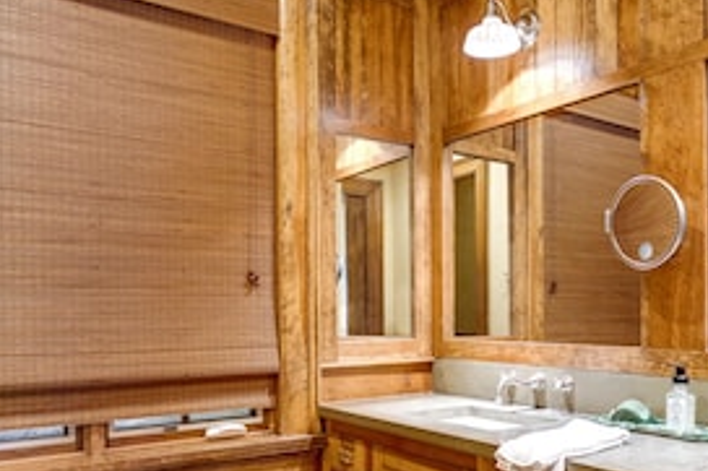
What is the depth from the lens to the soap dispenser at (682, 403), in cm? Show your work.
Opposite edges: (680, 363), (680, 435)
Real size parallel to the image plane ~ 19.8 cm
Size in pixels = 435 - 363 = 72 px
Focal length ~ 690 px
Distance = focal length * real size / size in pixels = 690 * 19.8 / 72 = 189.8 cm
